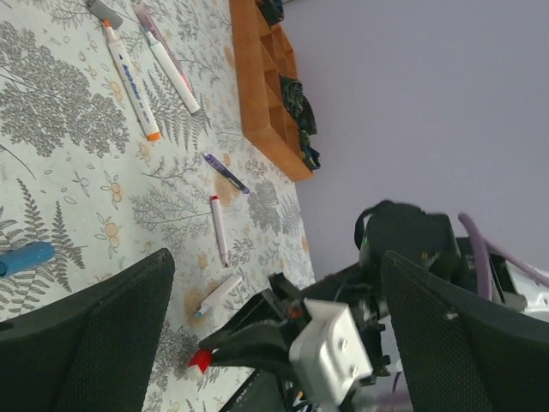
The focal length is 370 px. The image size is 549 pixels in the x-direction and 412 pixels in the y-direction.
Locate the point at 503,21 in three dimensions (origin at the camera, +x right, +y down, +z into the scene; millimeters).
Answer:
(495, -397, 777)

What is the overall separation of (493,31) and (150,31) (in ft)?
2.449

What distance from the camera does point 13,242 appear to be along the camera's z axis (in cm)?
21.8

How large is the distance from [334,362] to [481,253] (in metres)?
0.185

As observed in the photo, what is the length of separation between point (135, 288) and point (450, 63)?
0.894 m

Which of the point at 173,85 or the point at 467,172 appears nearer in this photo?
the point at 173,85

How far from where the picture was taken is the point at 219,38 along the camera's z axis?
23.56 inches

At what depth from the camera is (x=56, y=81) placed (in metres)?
0.273

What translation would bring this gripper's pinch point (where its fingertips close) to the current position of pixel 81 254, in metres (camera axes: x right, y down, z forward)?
(-0.137, 0.014, 0.112)

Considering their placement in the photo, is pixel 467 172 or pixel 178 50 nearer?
pixel 178 50

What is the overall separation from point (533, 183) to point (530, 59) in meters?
0.262

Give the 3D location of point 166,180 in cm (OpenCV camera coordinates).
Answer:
(-10.9, -2.6, 37.7)

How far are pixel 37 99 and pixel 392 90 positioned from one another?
765 mm

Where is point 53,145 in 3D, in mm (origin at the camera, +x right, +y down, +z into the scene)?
(-153, -42, 259)

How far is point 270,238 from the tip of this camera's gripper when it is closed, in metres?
0.474

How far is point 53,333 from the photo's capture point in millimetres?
72

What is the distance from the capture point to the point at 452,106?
0.813 metres

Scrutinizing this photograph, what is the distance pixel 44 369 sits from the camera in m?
0.068

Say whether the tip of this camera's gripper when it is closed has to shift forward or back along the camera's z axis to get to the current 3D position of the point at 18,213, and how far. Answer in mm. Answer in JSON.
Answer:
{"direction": "forward", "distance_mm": 76}

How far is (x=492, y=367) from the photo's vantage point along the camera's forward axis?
70mm

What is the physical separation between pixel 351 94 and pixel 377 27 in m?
0.165

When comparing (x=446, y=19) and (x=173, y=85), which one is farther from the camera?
(x=446, y=19)

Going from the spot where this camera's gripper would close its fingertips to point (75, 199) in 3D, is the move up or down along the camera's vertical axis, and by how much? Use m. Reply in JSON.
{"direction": "up", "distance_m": 0.025}

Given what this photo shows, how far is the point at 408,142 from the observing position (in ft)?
2.767

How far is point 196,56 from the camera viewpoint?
0.507 meters

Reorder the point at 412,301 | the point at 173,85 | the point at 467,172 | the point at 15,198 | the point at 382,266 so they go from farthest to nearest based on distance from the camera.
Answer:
the point at 467,172, the point at 173,85, the point at 15,198, the point at 382,266, the point at 412,301

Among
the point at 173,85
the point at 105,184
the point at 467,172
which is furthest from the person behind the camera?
the point at 467,172
